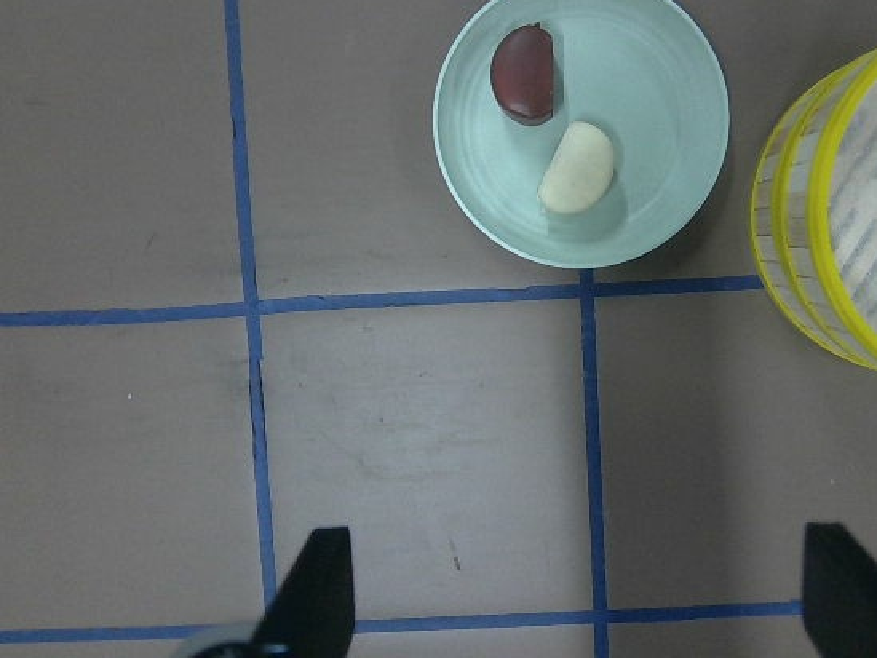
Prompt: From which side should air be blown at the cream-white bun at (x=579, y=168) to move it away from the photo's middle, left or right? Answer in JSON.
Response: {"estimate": "left"}

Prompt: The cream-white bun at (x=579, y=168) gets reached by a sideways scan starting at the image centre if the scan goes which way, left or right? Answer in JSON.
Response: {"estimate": "right"}

